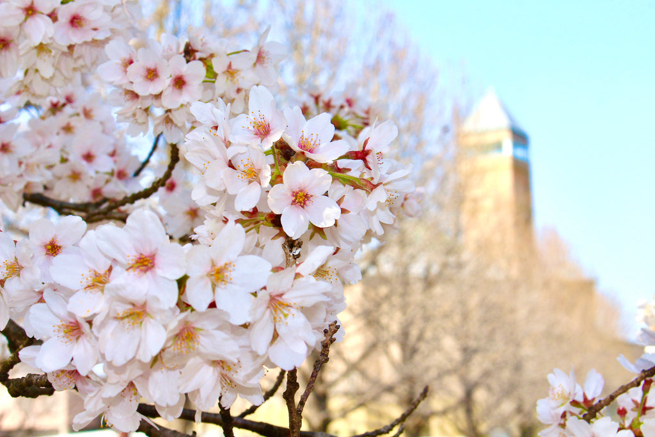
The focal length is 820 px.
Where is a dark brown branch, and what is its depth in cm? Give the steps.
Position in the image: (108, 206)
Edges: (24, 200), (169, 176)
Apparent size = sqrt((169 - 24)^2 + (200 - 176)^2) = 147 px
Physical size: about 10.7 cm
Depth = focal length * physical size / apparent size = 820 * 10.7 / 147 = 59.7 cm
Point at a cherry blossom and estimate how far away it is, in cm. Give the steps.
Position in the image: (303, 199)
Edges: (294, 162), (306, 229)
Apparent size = sqrt((306 - 294)^2 + (229 - 162)^2) = 68 px
Physical size: about 3.1 cm
Depth = focal length * physical size / apparent size = 820 * 3.1 / 68 = 37.4 cm
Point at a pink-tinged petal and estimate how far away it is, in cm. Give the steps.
Position in the image: (261, 333)
Edges: (257, 352), (267, 311)
Apparent size = sqrt((267 - 257)^2 + (352 - 311)^2) = 42 px
Physical size: about 1.9 cm
Depth = focal length * physical size / apparent size = 820 * 1.9 / 42 = 37.1 cm
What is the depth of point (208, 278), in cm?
36.0
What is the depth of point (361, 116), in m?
0.605
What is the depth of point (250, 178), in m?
0.385
